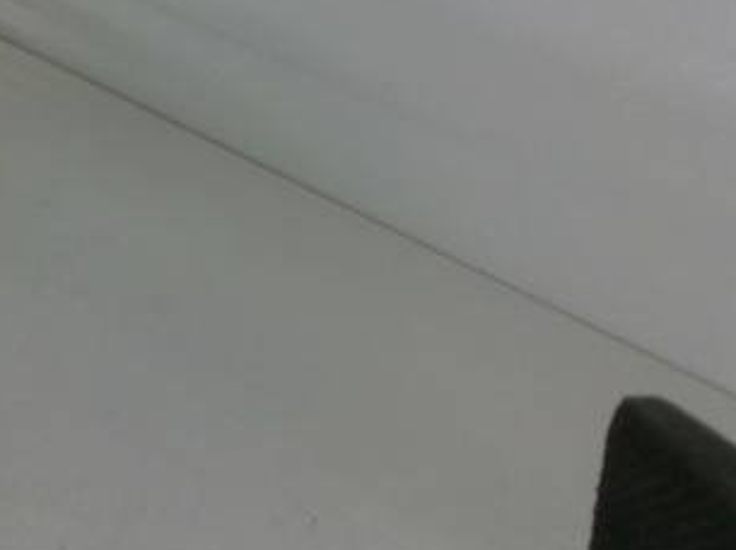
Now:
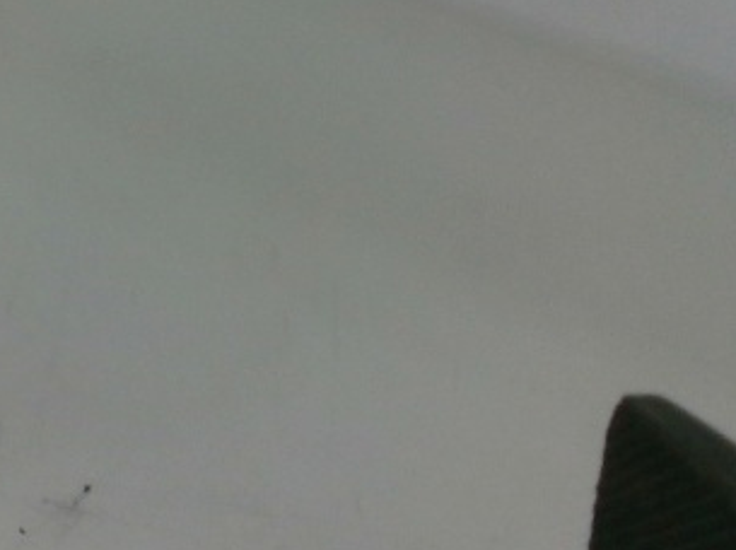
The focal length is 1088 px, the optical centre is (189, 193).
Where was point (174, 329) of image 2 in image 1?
out of view
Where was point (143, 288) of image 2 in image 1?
[185, 535]
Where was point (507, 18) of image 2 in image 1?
[537, 293]
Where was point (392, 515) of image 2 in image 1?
out of view
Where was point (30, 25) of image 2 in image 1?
[97, 257]
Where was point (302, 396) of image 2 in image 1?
out of view
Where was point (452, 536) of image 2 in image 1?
out of view
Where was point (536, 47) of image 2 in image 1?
[562, 324]
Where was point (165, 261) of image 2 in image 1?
[207, 509]
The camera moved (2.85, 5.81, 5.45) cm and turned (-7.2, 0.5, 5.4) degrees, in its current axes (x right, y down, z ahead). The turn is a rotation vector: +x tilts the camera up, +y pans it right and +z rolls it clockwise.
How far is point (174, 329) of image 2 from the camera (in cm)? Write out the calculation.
Match in image 1: out of view, so can't triangulate
Depth by eye ~ 50.5 cm
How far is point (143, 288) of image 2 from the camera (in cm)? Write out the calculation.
Match in image 1: (185, 535)
Lens distortion: small
With the camera's turn undone = (185, 535) rotated by (7.2, -0.5, -5.4) degrees = (201, 389)
Parallax in y = 389 - 288 = 101 px
Pixels from centre = 389 - 193 = 196 px
Depth = (focal length * move down - pixels from centre * move ahead) / parallax = (1088 * 5.81 - 196 * 5.45) / 101 = (6321.28 - 1068.2) / 101 = 5253.08 / 101 = 52.0 cm
